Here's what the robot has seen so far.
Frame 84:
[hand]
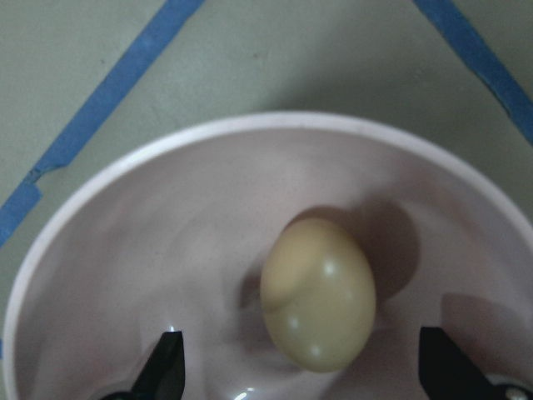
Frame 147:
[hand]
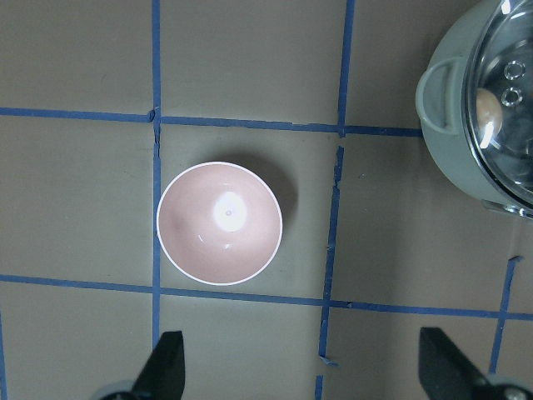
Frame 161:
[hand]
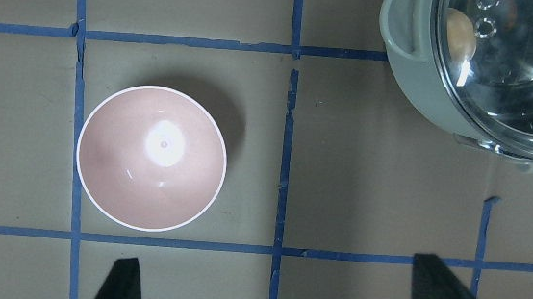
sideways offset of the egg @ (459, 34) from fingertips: 19 cm right
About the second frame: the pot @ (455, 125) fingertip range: 29 cm
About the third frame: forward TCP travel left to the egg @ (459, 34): 27 cm
